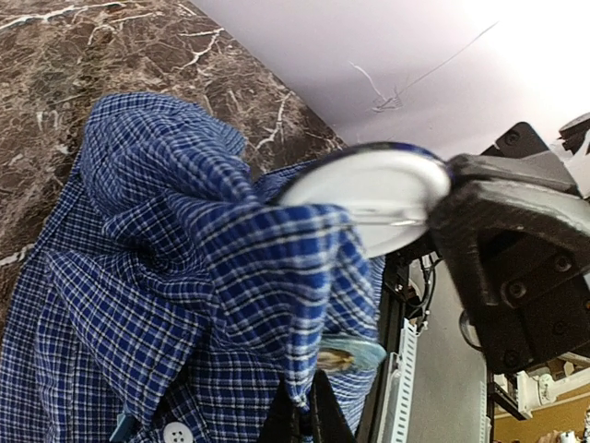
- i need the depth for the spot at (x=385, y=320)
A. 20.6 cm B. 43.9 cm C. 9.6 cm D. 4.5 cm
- B
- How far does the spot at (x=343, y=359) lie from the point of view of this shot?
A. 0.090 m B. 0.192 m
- A
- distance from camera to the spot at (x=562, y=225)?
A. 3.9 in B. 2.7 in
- B
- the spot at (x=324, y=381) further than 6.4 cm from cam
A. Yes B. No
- A
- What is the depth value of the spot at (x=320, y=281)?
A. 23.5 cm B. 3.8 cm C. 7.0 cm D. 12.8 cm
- C
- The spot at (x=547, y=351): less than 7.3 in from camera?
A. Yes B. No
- A
